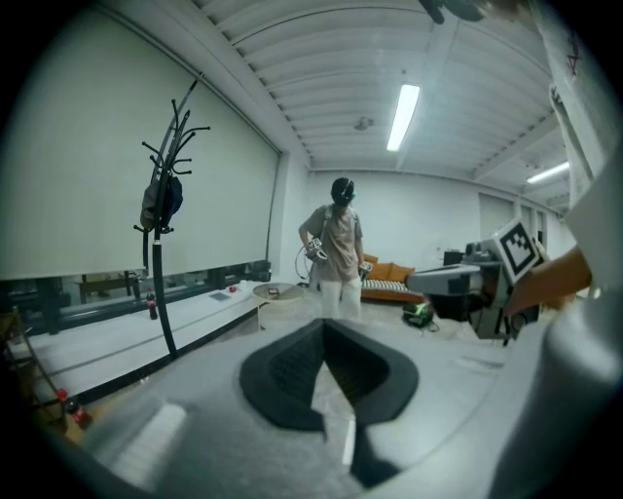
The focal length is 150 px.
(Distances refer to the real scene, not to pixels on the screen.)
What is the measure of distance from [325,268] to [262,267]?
3.937 ft

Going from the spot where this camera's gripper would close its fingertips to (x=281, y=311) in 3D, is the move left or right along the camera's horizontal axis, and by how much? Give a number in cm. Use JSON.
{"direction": "left", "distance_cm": 43.2}

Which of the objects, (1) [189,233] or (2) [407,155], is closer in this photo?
(1) [189,233]

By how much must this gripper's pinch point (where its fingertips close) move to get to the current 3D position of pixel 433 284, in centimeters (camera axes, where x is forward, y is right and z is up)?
(5.9, 15.0, -0.1)

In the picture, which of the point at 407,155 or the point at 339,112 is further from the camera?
the point at 407,155

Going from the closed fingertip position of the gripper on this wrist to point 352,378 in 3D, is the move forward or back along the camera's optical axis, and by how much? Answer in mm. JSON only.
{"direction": "back", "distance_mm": 41}

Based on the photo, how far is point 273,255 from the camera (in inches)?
91.15

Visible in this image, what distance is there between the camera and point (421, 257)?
2592mm

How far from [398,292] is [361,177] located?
2374mm

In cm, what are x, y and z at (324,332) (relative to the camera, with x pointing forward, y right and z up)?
(9.7, 0.4, -6.4)

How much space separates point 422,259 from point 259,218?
10.138 feet

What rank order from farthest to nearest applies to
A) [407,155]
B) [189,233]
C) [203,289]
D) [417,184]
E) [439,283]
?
[417,184] → [407,155] → [203,289] → [189,233] → [439,283]

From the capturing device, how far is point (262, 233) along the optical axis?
216.8 centimetres

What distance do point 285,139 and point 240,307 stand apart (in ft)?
8.11

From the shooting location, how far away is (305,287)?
3.05m

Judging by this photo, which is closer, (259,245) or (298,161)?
(259,245)

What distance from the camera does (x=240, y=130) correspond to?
4.625 ft

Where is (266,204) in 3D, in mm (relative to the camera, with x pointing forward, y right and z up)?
(2176, -825, 632)

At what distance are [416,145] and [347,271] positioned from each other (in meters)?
2.56

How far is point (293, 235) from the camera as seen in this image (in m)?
2.69

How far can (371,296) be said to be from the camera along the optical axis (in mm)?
2252

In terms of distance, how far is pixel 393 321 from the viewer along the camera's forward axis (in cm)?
176.0

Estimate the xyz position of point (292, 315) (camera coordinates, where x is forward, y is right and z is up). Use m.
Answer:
(1.506, -0.291, -0.780)

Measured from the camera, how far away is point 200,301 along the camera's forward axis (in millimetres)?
1132

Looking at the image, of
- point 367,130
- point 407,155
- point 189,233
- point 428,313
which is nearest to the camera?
point 189,233

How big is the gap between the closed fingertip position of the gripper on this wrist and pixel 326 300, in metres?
1.23

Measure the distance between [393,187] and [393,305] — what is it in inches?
90.72
